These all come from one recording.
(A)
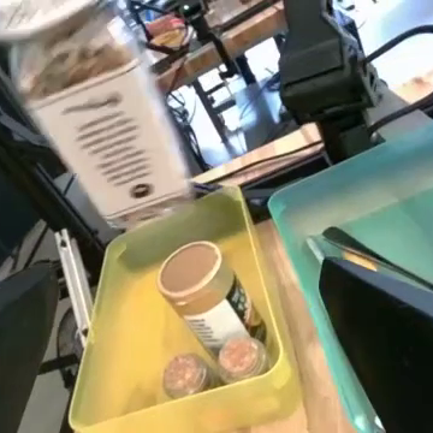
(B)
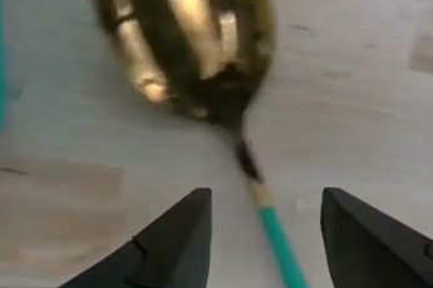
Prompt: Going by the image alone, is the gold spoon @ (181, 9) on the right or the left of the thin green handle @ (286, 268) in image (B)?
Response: left

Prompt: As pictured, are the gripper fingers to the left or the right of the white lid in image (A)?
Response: right

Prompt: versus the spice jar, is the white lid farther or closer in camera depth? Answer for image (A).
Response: closer

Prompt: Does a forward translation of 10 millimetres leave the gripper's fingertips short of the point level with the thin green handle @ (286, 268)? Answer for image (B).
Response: yes

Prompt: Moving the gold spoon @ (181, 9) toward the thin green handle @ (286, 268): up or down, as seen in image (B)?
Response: down

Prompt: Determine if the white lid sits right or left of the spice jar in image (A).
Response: left

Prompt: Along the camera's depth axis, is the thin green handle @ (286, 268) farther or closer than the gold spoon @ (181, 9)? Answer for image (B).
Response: farther

